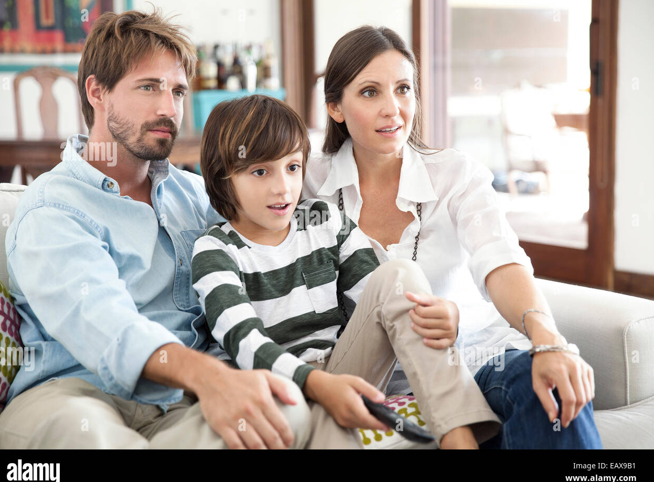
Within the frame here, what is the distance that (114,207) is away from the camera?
4.42 feet

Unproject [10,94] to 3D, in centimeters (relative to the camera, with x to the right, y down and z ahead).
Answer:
(-210, -97, 438)

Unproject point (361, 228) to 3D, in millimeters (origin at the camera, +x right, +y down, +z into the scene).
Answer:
(81, -31, 1584)

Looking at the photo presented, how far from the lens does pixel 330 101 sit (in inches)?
65.4

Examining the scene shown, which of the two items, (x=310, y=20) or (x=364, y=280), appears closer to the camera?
(x=364, y=280)

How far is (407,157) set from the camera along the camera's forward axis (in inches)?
63.1

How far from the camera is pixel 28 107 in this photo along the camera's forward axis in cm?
445

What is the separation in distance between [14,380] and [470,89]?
11.5ft

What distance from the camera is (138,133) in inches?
55.3

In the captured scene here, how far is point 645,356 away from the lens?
1.33 meters

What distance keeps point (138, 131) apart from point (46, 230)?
0.32m

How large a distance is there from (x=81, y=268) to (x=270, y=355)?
0.36 m

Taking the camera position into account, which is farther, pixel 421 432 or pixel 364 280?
pixel 364 280

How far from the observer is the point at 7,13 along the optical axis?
429 cm

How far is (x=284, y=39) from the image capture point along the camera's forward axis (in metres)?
5.21

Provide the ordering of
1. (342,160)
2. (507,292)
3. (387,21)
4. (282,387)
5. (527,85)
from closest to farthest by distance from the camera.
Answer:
(282,387)
(507,292)
(342,160)
(527,85)
(387,21)

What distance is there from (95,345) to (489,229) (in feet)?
2.64

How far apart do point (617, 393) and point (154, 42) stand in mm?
1209

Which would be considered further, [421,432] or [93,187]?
[93,187]

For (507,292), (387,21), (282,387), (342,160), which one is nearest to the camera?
(282,387)

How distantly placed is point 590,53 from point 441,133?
1.22 meters

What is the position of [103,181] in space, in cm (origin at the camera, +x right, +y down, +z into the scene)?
(-45, -12, 133)

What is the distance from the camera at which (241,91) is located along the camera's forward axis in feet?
14.7
